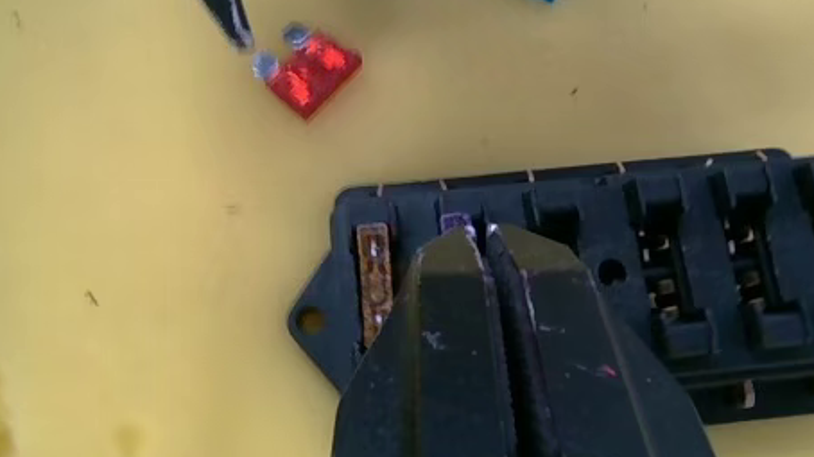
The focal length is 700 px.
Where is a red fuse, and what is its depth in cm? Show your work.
Position in the image: (320, 65)
Endpoints: (278, 95), (331, 39)
Span in pixels = sqrt((331 - 278)^2 + (95 - 39)^2) = 77 px
Physical span: about 1.8 cm
Distance from the camera = focal length * physical span / span in pixels = 700 * 1.8 / 77 = 16.4 cm
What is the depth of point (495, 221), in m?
0.126
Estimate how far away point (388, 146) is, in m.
0.149
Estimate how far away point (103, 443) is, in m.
0.124
